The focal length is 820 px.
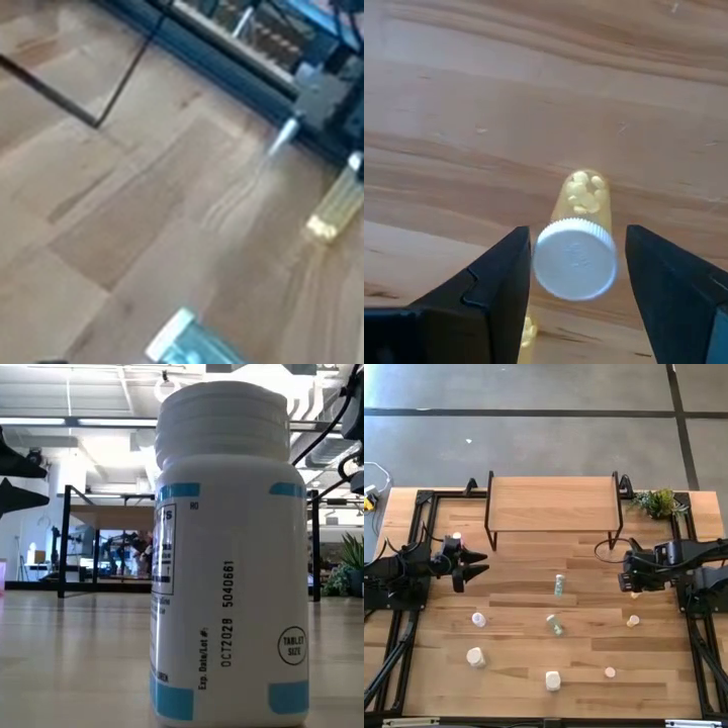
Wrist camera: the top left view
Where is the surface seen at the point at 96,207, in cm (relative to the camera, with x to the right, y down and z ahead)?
(-4.6, 1.4, 44.3)

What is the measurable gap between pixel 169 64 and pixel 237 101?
6.8 centimetres

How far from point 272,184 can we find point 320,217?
4.5 centimetres

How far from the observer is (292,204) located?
1.963 feet

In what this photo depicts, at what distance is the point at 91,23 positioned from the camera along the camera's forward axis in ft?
2.262

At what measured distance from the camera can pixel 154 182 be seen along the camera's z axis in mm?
503

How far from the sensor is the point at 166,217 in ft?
1.558

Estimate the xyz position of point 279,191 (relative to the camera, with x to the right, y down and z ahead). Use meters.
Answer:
(0.072, 0.008, 0.602)

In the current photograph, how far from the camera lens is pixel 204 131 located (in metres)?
0.620

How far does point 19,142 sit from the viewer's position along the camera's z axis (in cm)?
45.5

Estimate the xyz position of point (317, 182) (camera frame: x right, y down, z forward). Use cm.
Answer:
(10.9, 0.1, 66.1)

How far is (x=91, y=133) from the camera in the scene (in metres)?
0.514

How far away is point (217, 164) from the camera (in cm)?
58.1

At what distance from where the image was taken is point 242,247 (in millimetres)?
494
